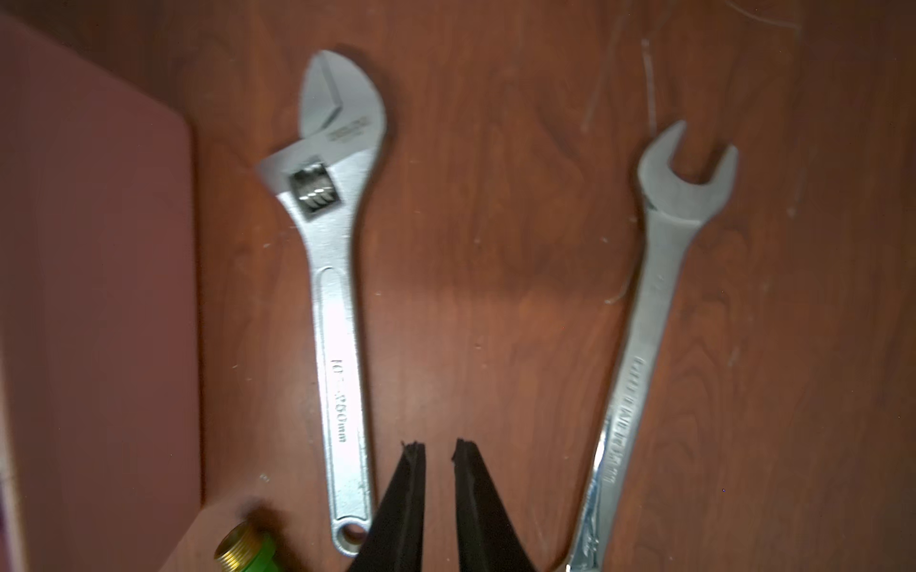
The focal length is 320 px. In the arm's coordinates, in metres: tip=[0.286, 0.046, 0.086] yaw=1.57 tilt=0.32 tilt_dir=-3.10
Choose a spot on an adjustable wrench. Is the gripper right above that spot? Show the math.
Adjustable wrench: at (336, 322)
Going straight down, the gripper lands at: (450, 364)
Gap right in the picture ≈ -0.057 m
Gap up in the picture ≈ 0.023 m
Picture right, in the arm's axes = (cos(yaw), sin(yaw)) = (cos(1.57), sin(1.57)) = (0.001, 1.000)
Picture up, in the arm's axes = (-sin(yaw), cos(yaw)) = (-1.000, 0.001)
Move = gap right * picture right + gap up * picture up = -0.057 * (0.001, 1.000) + 0.023 * (-1.000, 0.001) = (-0.023, -0.057) m
Target = tip + move = (0.286, 0.046) + (-0.023, -0.057) = (0.263, -0.011) m
Distance to move = sqrt((-0.023)^2 + (-0.057)^2) = 0.061 m
Lined up (within 0.02 m)? 0.061 >= 0.02, so no
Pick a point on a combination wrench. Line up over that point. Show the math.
Combination wrench: at (644, 346)
Going straight down, the gripper lands at: (450, 364)
Gap right in the picture ≈ 0.096 m
Gap up in the picture ≈ 0.013 m
Picture right, in the arm's axes = (cos(yaw), sin(yaw)) = (cos(1.57), sin(1.57)) = (0.001, 1.000)
Picture up, in the arm's axes = (-sin(yaw), cos(yaw)) = (-1.000, 0.001)
Move = gap right * picture right + gap up * picture up = 0.096 * (0.001, 1.000) + 0.013 * (-1.000, 0.001) = (-0.013, 0.096) m
Target = tip + move = (0.286, 0.046) + (-0.013, 0.096) = (0.273, 0.142) m
Distance to move = sqrt((-0.013)^2 + 0.096^2) = 0.097 m
Lined up before moving (within 0.02 m)? 0.097 >= 0.02, so no
